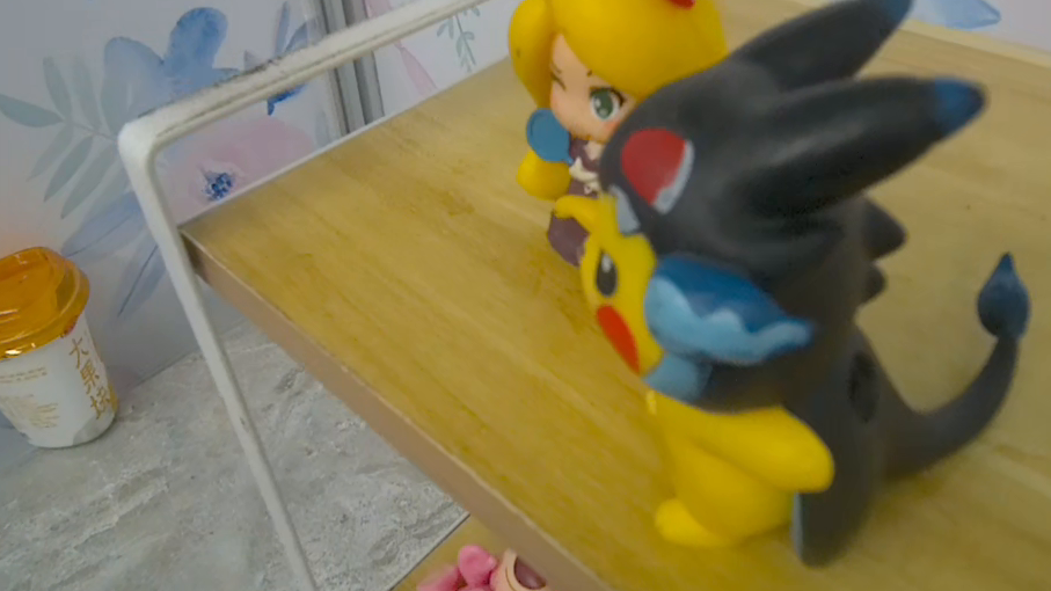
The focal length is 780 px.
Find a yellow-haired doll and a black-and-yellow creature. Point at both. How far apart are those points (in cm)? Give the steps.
Yellow-haired doll: pixel (613, 31), depth ≈ 12.0 cm
Black-and-yellow creature: pixel (736, 228), depth ≈ 8.9 cm
Gap in the image plane ≈ 3.2 cm
Depth gap = 12.0 - 8.9 = 3.1 cm
Straight-line distance = sqrt(gap in the image plane^2 + depth gap^2) = sqrt(3.2^2 + 3.1^2) = 4.5 cm
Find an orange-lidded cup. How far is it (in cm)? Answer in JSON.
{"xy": [2, 326], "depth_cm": 49.7}
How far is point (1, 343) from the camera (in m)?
0.489
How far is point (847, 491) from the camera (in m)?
0.101
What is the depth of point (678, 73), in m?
0.125
